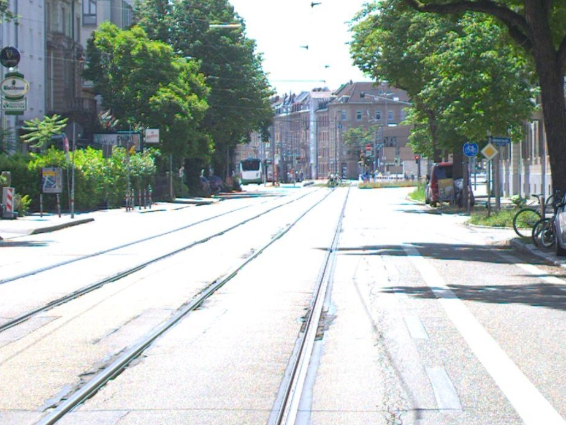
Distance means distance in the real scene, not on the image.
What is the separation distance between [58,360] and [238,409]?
365 centimetres

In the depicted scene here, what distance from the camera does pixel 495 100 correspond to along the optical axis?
67.1m

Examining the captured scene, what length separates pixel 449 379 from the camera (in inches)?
586

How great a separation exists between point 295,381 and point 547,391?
185 cm

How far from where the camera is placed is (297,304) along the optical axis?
22.9 m

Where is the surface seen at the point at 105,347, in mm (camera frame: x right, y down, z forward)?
(-1496, 1126, 17776)

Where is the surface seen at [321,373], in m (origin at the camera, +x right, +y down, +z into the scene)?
(0.29, 1.19, 15.74)

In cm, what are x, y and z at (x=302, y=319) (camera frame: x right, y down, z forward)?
(19, 105, 2074)

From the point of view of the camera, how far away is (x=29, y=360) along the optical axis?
1647 centimetres

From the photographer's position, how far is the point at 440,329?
63.2ft

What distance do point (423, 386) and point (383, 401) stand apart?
0.89 m

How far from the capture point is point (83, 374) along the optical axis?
51.0 ft

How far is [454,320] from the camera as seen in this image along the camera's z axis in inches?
799

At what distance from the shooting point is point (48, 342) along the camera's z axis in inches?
722

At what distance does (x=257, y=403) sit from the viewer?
1352 centimetres

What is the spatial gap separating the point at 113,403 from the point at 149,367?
8.65 feet
